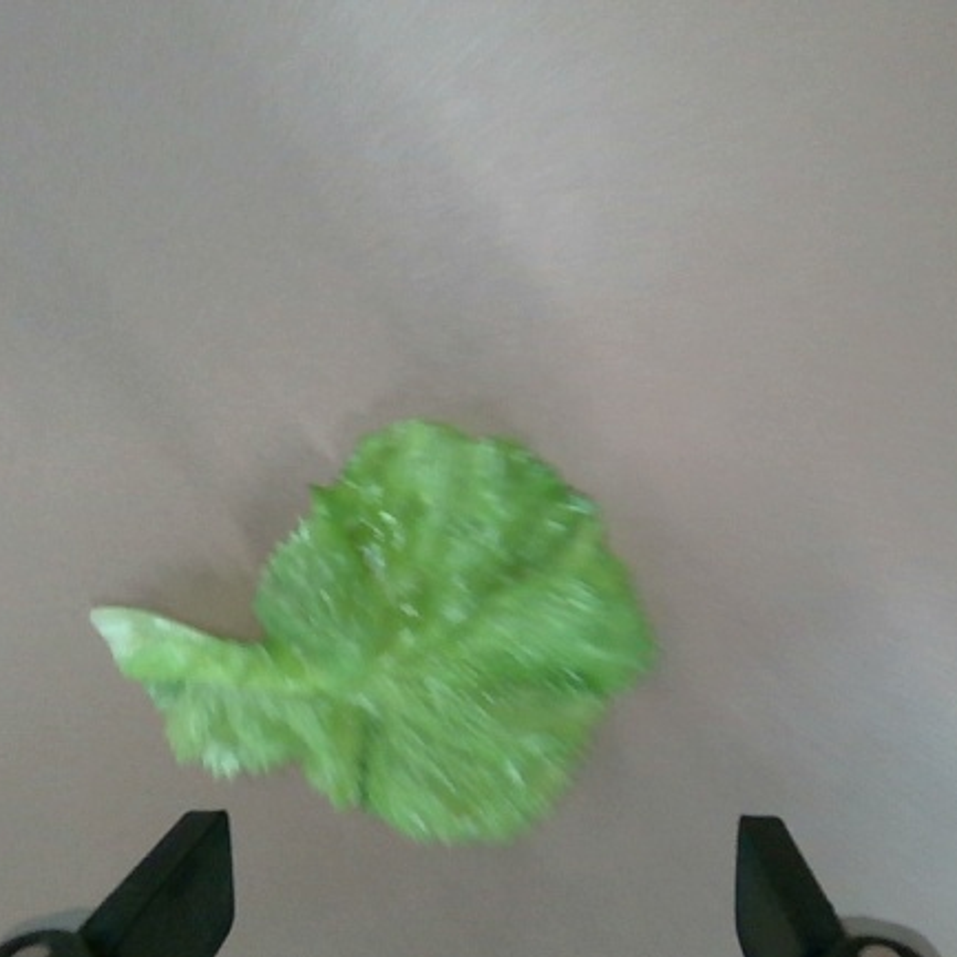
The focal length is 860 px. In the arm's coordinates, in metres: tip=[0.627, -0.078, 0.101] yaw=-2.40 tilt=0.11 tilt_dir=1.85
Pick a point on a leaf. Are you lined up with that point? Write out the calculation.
Leaf: at (432, 642)
Going straight down, the gripper lands at: (519, 683)
Error right in the image ≈ -0.026 m
Error up in the image ≈ 0.013 m
Image right, in the arm's axes = (cos(yaw), sin(yaw)) = (cos(-2.40), sin(-2.40)) = (-0.737, -0.675)
Image up, in the arm's axes = (-sin(yaw), cos(yaw)) = (0.675, -0.737)
Move = error right × image right + error up × image up = -0.026 × (-0.737, -0.675) + 0.013 × (0.675, -0.737) = (0.028, 0.008) m
New position = tip + move = (0.627, -0.078) + (0.028, 0.008) = (0.655, -0.070) m
Length of the move = √(0.028² + 0.008²) = 0.029 m
Lined up (within 0.02 m)? 0.029 ≥ 0.02, so no
